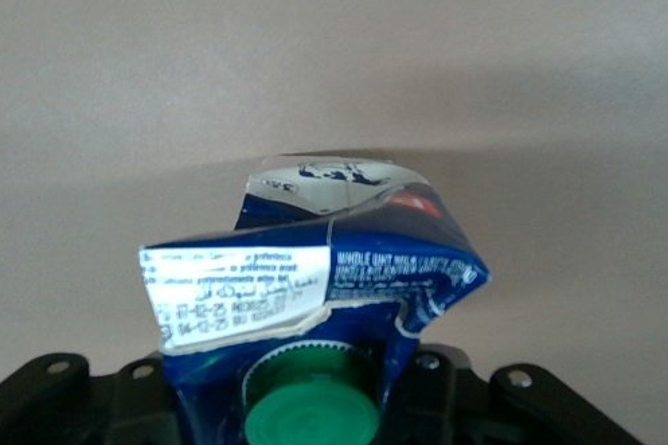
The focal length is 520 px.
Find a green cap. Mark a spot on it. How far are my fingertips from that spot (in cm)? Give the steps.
Where the fingertips would meet: pixel (330, 345), depth ≈ 16.4 cm
Green cap: pixel (309, 394), depth ≈ 10.9 cm
Ahead = object depth − fingertip depth = 10.9 − 16.4 = -5.5 cm
Right of the fingertips ≈ -0.1 cm
Down from the fingertips ≈ -1.1 cm
Straight-line distance = √(ahead² + right² + down²) = √((-5.5)² + (-0.1)² + (-1.1)²) = 5.6 cm
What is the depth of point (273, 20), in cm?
29.2
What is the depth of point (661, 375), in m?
0.316
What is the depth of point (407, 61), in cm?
29.5
